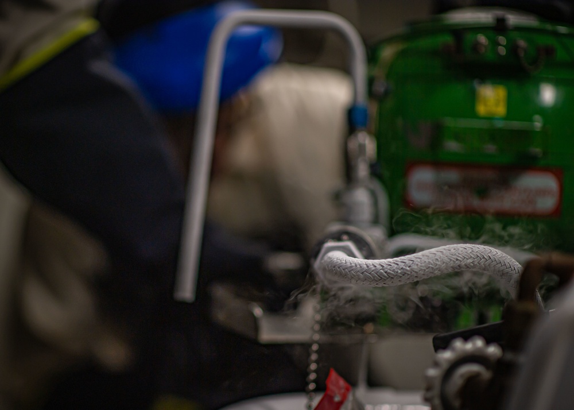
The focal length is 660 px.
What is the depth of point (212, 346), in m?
0.914
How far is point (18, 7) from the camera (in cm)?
142.5
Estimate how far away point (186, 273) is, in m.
1.082
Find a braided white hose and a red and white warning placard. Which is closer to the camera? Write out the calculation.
Braided white hose: pixel (424, 266), depth ≈ 69.7 cm
Red and white warning placard: pixel (484, 189), depth ≈ 104.5 cm
Compare the depths: 69.7 < 104.5
Closer to the camera: braided white hose
